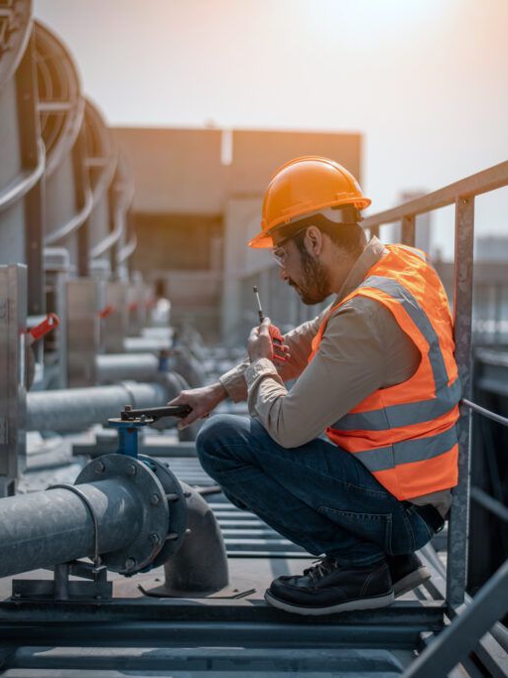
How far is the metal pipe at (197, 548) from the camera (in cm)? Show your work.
Edges: (194, 489), (168, 592)
True span: about 34.8 cm
Apparent span = sqrt((194 - 168)^2 + (592 - 489)^2) = 106 px
Focal length: about 830 px
Distance from the camera = focal length * true span / apparent span = 830 * 34.8 / 106 = 272.5 cm
